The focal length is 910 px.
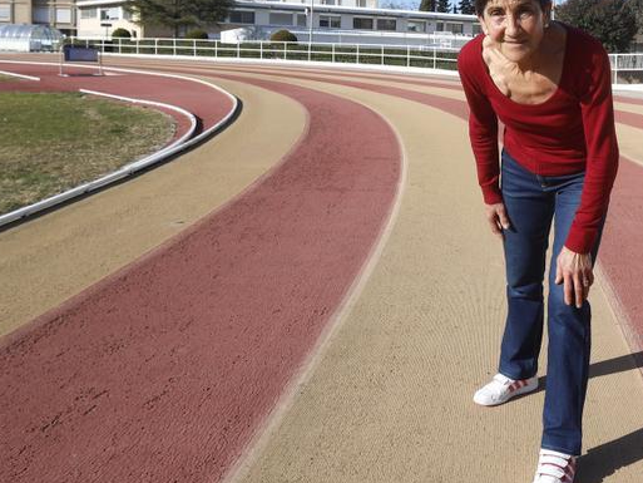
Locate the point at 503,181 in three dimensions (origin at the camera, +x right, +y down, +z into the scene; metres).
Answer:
(0.72, -0.24, 3.56)

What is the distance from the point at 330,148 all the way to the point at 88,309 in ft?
26.2

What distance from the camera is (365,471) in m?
3.37

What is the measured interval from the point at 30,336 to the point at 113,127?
10.7 m

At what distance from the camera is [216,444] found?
3.65 m

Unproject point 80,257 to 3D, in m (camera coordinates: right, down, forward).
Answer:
(-1.64, 0.10, 6.70)

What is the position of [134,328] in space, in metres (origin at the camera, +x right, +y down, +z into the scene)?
(-0.97, 0.45, 5.12)

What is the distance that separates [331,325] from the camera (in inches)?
200

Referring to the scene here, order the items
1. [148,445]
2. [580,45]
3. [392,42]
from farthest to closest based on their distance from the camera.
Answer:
1. [392,42]
2. [148,445]
3. [580,45]

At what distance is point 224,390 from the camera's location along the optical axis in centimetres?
419

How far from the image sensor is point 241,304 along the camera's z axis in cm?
549

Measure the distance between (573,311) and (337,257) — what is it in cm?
361

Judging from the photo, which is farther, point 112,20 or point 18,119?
point 112,20

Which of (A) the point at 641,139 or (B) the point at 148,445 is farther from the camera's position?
(A) the point at 641,139

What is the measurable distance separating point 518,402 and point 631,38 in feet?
140

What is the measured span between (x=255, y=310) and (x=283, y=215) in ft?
9.47

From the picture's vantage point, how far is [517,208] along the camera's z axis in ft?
11.3

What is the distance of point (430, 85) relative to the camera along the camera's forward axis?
3137 cm

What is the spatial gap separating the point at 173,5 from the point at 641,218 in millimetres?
70488

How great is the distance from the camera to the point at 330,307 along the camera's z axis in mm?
5401

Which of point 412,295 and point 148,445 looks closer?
point 148,445

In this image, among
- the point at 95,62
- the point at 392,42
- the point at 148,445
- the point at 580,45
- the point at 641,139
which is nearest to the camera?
the point at 580,45

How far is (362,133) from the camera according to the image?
50.1 feet
